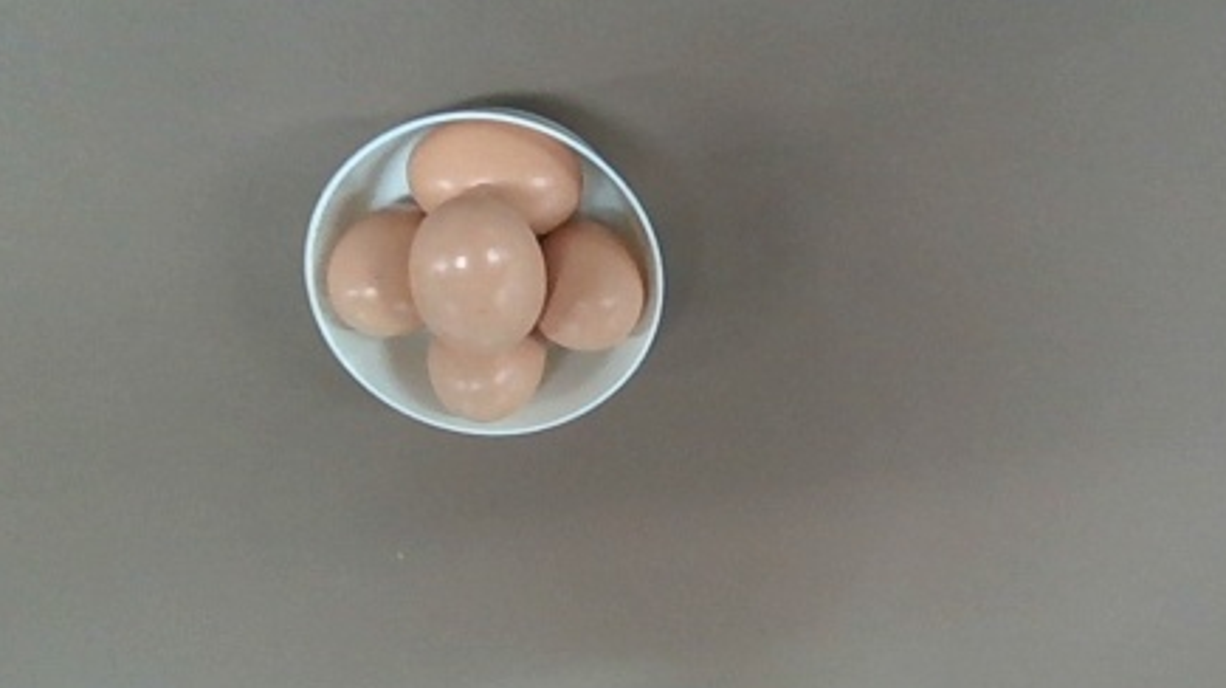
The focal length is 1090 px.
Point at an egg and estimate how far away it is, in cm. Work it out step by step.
Pixel: (474, 153)
Edge pixels: (412, 155), (580, 189)
Apparent size = √((580 - 412)² + (189 - 155)²) = 171 px
Real size ≈ 5.5 cm
Distance from the camera = focal length · real size / apparent size = 1090 · 5.5 / 171 = 35.1 cm
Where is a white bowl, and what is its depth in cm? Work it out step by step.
Pixel: (373, 181)
Edge pixels: (369, 388), (598, 159)
Apparent size = √((598 - 369)² + (388 - 159)²) = 324 px
Real size ≈ 11.5 cm
Distance from the camera = focal length · real size / apparent size = 1090 · 11.5 / 324 = 38.7 cm
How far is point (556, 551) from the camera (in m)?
0.481
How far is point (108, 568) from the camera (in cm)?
47.6
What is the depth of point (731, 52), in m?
0.377
